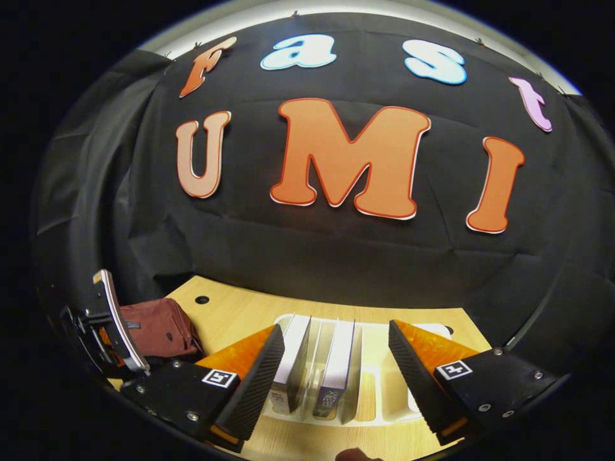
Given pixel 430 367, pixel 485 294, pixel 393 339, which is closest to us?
pixel 430 367

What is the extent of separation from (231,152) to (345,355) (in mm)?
560

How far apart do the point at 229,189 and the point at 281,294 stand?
1.356ft

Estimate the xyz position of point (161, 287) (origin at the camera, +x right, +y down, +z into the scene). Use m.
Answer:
(-0.576, 0.240, 0.626)

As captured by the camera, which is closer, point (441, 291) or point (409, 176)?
point (409, 176)

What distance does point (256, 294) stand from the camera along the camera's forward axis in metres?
0.679

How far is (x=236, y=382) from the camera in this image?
66 millimetres

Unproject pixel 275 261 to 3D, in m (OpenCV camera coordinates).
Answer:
(-0.096, 0.103, 0.596)

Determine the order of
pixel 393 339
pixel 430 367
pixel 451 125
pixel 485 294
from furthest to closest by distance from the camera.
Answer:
1. pixel 485 294
2. pixel 451 125
3. pixel 393 339
4. pixel 430 367

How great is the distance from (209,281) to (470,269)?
919 mm

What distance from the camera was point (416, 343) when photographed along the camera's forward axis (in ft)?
0.312

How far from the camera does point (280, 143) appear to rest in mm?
446

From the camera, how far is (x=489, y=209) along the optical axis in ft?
1.202

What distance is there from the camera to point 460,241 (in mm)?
427

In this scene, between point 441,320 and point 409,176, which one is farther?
point 441,320

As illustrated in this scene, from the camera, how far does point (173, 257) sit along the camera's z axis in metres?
0.708

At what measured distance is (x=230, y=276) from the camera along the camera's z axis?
2.239 feet

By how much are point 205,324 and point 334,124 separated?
0.679 m

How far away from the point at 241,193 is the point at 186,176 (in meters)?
0.241

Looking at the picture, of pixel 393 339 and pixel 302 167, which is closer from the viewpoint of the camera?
pixel 393 339

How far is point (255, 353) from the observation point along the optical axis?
0.336ft

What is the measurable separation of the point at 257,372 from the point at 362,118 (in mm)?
490

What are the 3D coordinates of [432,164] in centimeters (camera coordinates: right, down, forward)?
(26.9, -16.9, 37.2)
